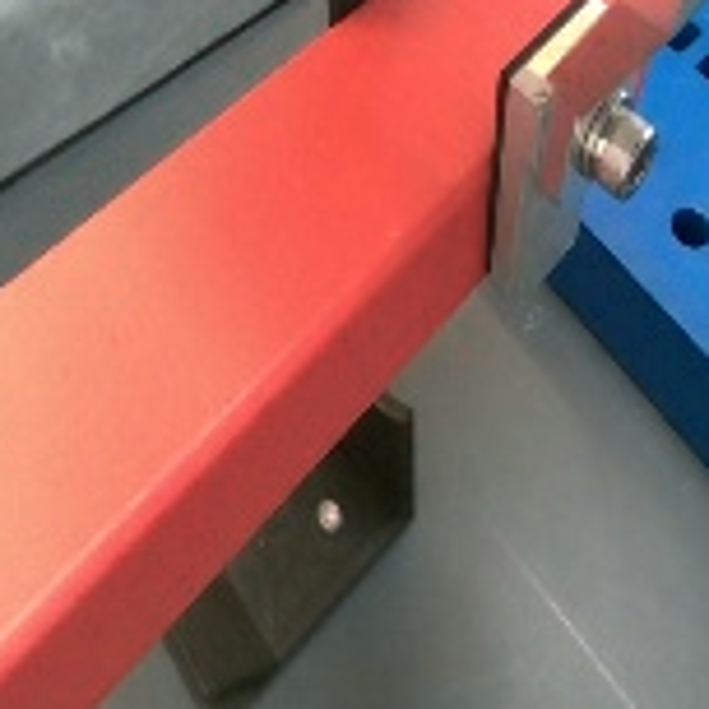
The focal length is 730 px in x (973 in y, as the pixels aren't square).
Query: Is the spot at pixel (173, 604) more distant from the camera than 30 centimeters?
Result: no
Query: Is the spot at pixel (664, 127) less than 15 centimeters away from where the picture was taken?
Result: no
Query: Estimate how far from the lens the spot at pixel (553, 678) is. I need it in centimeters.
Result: ~30 centimeters
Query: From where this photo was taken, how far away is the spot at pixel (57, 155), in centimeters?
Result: ~45 centimeters
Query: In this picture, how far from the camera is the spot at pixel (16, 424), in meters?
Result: ~0.11 meters
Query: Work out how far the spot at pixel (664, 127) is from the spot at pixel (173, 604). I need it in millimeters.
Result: ~322 millimeters
